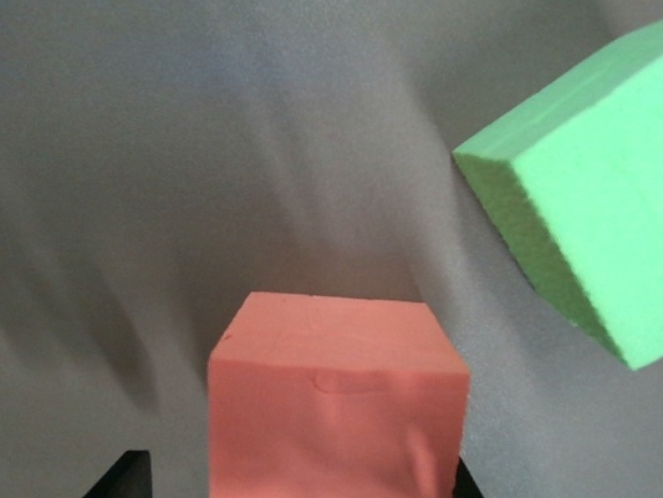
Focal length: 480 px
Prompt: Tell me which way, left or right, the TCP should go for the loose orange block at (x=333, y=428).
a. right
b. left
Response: a.

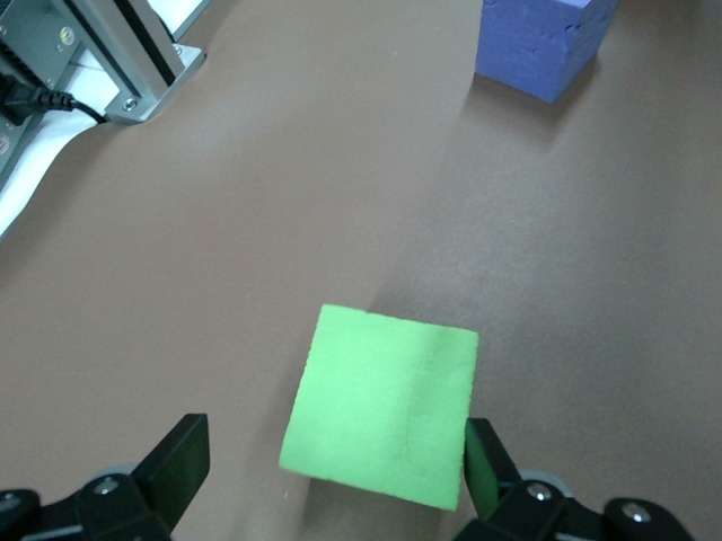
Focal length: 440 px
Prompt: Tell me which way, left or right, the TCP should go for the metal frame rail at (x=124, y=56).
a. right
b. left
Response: b.

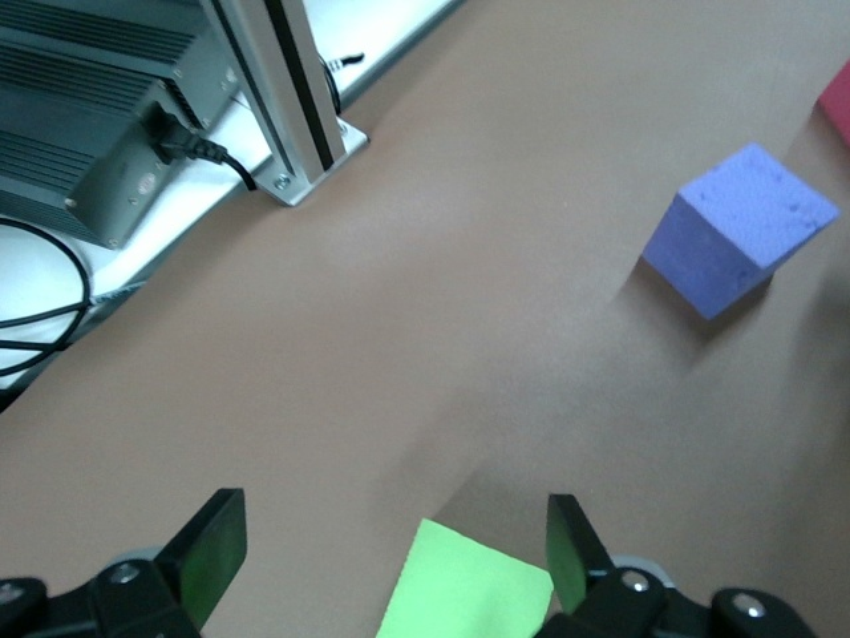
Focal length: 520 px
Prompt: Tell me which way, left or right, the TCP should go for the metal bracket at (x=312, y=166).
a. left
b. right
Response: a.

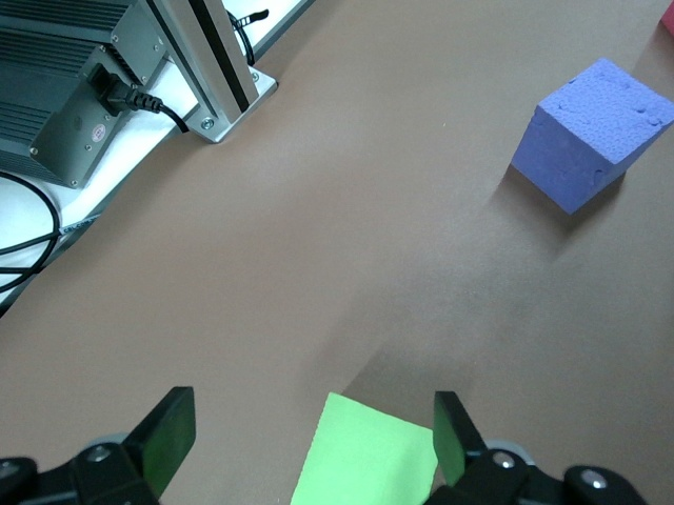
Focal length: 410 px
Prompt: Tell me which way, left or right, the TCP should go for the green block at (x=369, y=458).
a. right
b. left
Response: a.

